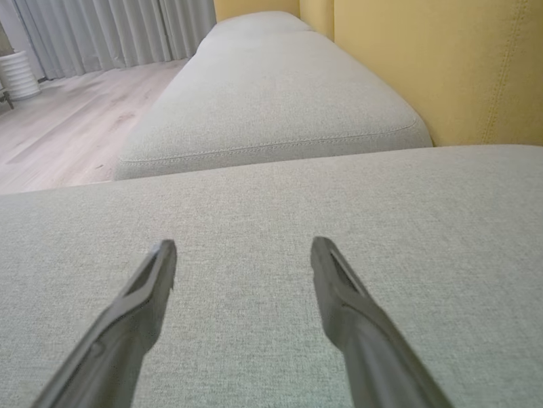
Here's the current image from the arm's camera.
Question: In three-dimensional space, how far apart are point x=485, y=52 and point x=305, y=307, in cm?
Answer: Approximately 46.2 cm

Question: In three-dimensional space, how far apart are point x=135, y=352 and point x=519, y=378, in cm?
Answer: Approximately 18.5 cm

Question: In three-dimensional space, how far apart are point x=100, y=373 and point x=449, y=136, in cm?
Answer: Approximately 60.8 cm

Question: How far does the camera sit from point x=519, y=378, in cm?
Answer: Approximately 16.5 cm

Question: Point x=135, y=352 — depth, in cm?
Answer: Approximately 7.2 cm

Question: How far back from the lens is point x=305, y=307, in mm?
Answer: Approximately 204 mm

